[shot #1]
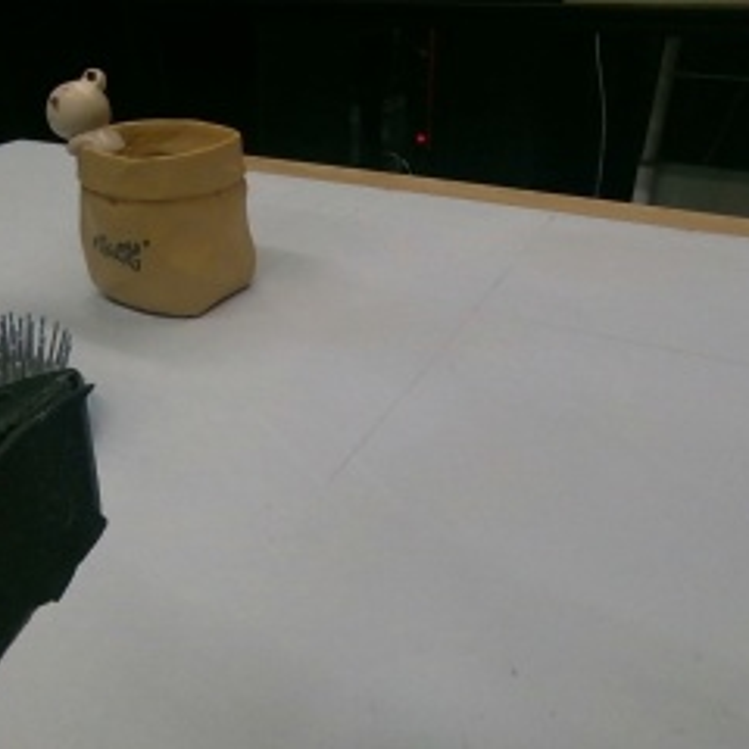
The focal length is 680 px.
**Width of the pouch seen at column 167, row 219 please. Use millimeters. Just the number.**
79

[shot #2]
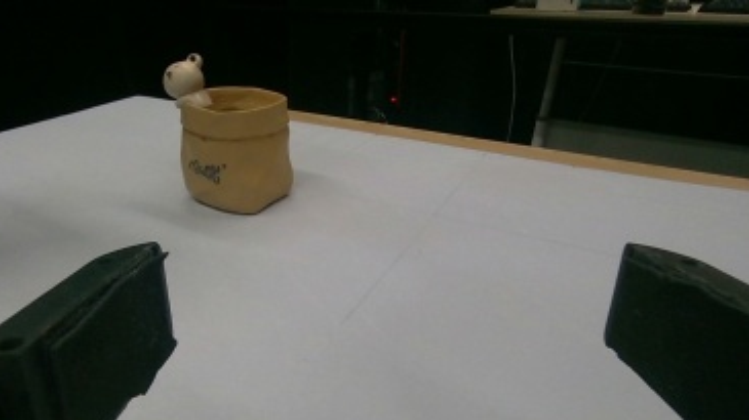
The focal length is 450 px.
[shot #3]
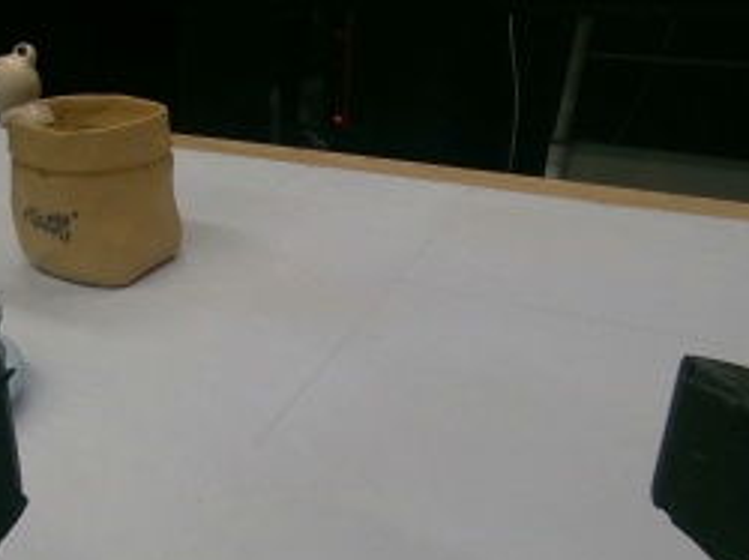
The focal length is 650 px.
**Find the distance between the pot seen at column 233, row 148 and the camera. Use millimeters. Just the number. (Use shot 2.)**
304

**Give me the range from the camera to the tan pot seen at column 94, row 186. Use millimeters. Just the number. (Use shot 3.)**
294

